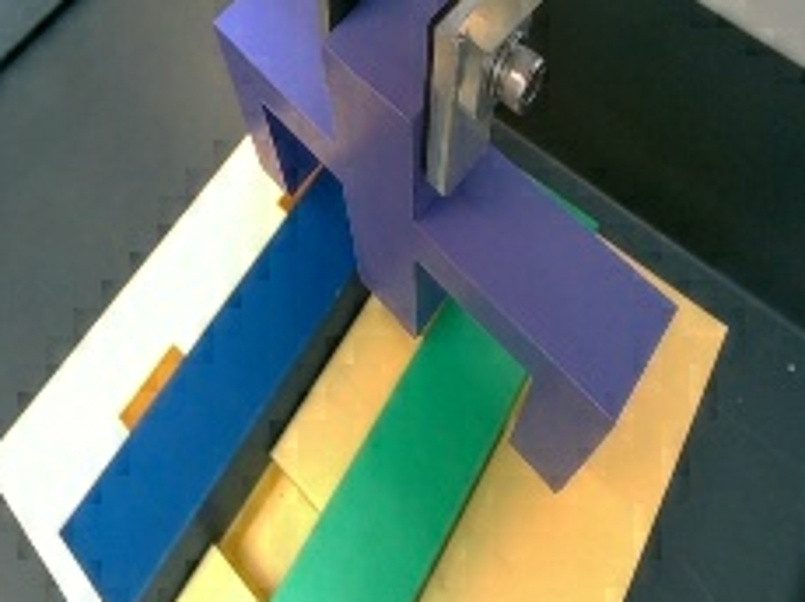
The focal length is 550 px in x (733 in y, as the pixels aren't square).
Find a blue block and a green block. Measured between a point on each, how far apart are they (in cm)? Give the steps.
Blue block: pixel (180, 477), depth ~ 20.0 cm
Green block: pixel (369, 561), depth ~ 18.3 cm
Offset across the image ~ 7.1 cm
Depth offset = 20.0 - 18.3 = 1.7 cm
Total distance = sqrt(offset across the image**2 + depth offset**2) = sqrt(7.1**2 + 1.7**2) = 7.3 cm
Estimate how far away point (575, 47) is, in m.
0.28
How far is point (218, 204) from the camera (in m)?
0.28
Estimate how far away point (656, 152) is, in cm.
28.4
